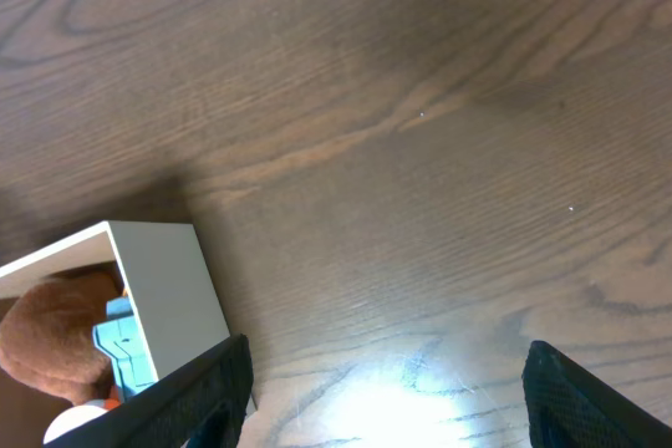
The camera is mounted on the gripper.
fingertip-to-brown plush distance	34 cm
